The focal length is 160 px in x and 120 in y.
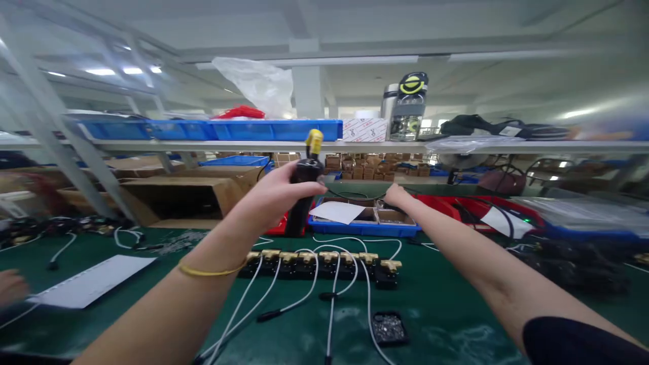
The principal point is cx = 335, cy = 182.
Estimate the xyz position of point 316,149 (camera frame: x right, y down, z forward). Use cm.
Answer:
(-2.5, -5.8, 21.1)

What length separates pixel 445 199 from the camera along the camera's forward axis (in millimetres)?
723

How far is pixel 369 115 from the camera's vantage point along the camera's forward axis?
60.5cm

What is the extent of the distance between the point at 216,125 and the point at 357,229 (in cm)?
67.4

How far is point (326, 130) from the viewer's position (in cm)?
47.5

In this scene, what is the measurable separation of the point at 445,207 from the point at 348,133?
1.965 ft

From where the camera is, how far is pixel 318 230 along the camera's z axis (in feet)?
2.058

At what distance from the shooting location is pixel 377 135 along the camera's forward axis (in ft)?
1.478

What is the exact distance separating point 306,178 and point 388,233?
1.780 ft

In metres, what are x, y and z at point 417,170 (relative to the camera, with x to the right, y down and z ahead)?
(2.040, -0.404, 3.997)

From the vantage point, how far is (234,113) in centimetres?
47.3

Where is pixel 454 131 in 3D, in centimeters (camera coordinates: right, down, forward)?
(48.2, -27.6, 64.4)

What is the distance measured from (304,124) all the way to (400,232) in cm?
60.8

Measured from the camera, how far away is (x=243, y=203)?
174 mm

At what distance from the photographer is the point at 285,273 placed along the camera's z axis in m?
0.434

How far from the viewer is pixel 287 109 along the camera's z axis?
1.840ft

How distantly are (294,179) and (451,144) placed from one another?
0.473m
